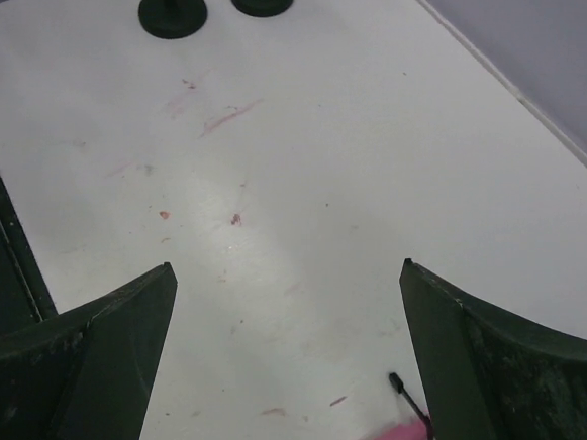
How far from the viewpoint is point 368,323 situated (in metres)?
0.468

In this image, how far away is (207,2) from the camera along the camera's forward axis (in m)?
0.667

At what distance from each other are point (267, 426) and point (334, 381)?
8.7cm

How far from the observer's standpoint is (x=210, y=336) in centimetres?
45.8

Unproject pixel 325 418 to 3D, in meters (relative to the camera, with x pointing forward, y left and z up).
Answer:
(0.427, -0.035, -0.215)

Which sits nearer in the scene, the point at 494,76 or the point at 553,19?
the point at 553,19

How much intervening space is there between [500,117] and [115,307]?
63.3 centimetres

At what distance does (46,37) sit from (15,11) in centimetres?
8.3

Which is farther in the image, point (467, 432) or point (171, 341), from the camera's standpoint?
point (171, 341)

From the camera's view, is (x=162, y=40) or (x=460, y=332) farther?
(x=162, y=40)

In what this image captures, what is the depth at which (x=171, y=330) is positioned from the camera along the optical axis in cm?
46.0

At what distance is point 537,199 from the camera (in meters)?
0.539

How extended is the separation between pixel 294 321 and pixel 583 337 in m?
0.352

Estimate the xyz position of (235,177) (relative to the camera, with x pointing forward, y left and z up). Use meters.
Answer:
(0.540, 0.078, 0.058)

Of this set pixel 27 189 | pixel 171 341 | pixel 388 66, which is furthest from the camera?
pixel 388 66

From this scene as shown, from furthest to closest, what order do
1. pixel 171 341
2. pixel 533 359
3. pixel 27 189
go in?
pixel 27 189
pixel 171 341
pixel 533 359

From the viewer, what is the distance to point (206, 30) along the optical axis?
2.108 ft

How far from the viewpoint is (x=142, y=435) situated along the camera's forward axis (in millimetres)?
417

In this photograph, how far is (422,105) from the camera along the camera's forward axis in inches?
23.44

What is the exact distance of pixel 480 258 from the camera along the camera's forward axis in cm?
50.3

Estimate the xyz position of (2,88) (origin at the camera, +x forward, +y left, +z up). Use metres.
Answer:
(0.588, 0.428, 0.194)

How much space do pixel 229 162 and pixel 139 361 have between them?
45.0 centimetres

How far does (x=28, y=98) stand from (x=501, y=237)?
0.695 meters
